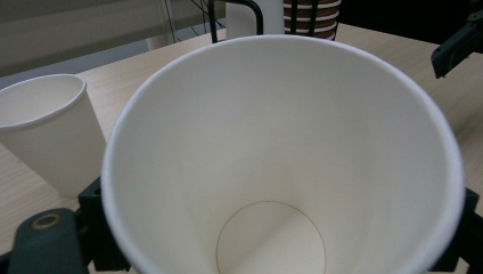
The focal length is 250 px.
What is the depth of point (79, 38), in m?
1.33
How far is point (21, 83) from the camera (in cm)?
20.6
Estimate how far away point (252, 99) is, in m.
0.11
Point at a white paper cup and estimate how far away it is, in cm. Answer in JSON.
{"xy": [50, 133], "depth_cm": 17.1}
